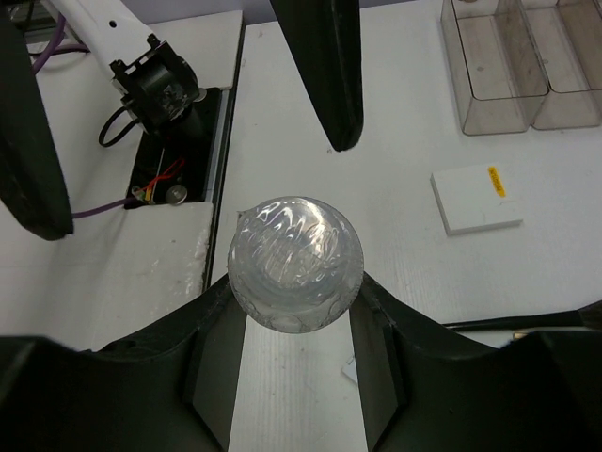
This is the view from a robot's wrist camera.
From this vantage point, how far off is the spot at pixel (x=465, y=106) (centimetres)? Close to 43.1cm.
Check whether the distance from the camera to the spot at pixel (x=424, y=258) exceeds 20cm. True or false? True
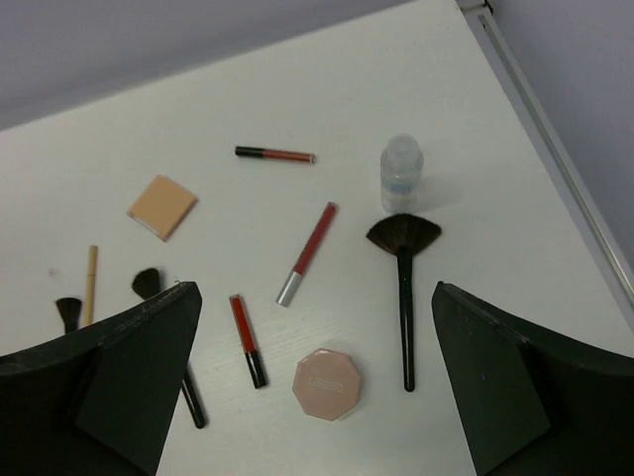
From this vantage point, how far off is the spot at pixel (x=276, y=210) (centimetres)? Close to 47.4cm.
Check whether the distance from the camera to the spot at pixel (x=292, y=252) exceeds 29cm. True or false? True
